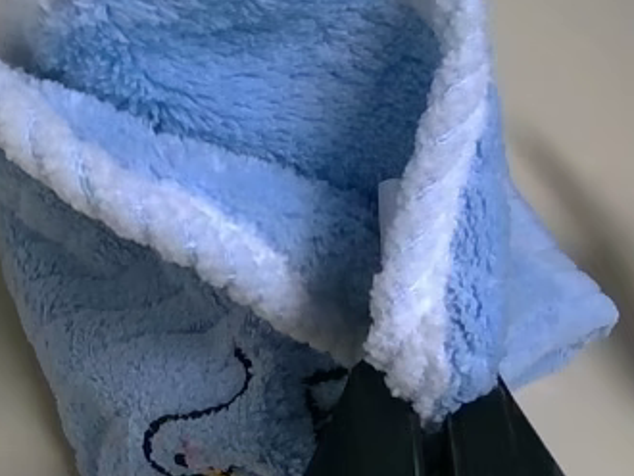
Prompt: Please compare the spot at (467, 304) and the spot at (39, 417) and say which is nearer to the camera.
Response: It's the spot at (467, 304).

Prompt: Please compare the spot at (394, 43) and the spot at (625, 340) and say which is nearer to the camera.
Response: It's the spot at (394, 43).

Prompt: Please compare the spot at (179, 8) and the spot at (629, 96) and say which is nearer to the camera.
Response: It's the spot at (179, 8).

